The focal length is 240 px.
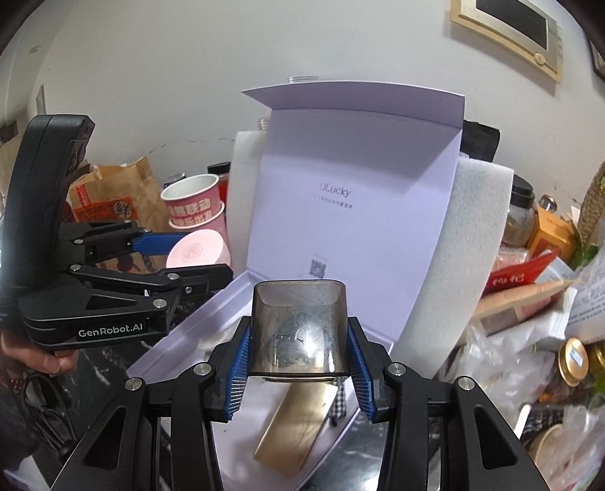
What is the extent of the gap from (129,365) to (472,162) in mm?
488

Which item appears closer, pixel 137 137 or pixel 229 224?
pixel 229 224

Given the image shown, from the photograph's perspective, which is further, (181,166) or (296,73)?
(181,166)

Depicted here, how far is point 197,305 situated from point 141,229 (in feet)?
0.759

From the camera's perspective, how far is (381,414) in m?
0.059

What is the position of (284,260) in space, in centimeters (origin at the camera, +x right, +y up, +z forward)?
(-2.2, -1.8, 29.7)

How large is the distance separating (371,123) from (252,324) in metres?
0.211

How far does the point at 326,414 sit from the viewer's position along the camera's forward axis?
17.6 cm

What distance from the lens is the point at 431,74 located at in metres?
0.294

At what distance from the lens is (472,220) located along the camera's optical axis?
0.553 ft

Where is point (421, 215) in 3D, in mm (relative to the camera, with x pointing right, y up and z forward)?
(108, 28, 199)

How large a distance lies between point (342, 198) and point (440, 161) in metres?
0.106

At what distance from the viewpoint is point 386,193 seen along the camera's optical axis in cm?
21.6

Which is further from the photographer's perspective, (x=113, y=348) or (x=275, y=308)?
(x=113, y=348)

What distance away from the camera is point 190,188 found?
1.131ft

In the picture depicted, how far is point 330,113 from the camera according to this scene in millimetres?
234

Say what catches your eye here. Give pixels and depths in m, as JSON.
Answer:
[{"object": "gold flat case", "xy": [295, 426], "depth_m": 0.172}, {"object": "smoky translucent square cup", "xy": [299, 331], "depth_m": 0.101}]

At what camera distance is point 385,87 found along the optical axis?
0.153 m
